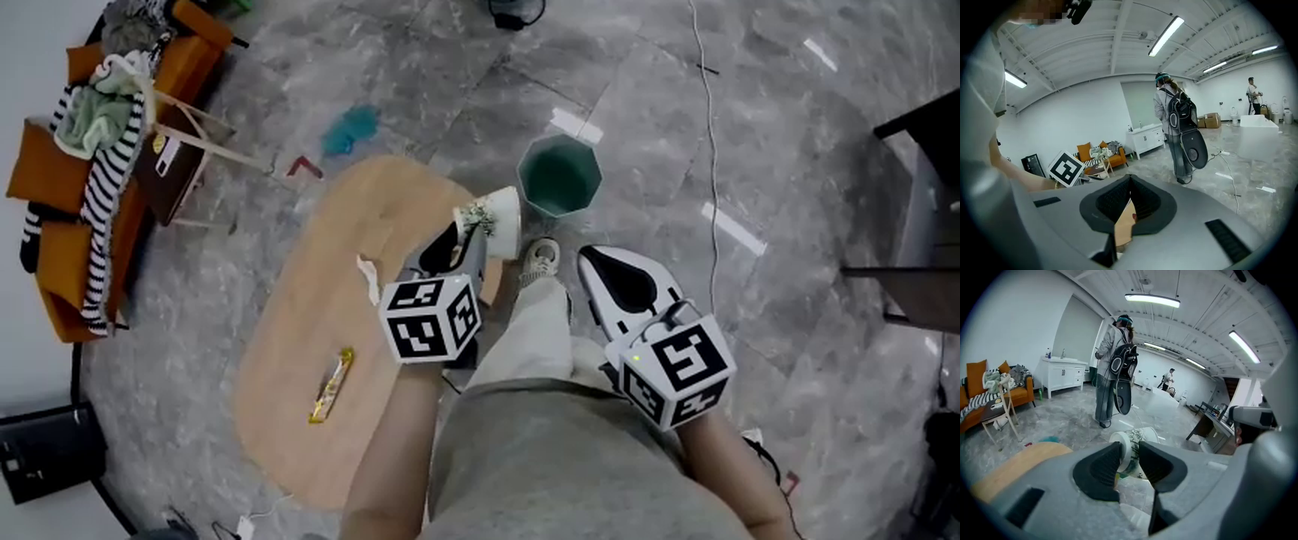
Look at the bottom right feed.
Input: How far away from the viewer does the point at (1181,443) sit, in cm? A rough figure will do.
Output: ~132 cm.
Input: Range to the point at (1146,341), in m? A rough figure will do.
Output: ~3.88 m.
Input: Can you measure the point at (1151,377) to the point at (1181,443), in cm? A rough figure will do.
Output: ~481 cm.
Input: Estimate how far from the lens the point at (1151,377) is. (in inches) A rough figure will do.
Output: ~211 in.
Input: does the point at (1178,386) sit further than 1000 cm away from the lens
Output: No.
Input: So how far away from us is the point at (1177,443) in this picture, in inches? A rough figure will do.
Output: ~51 in.
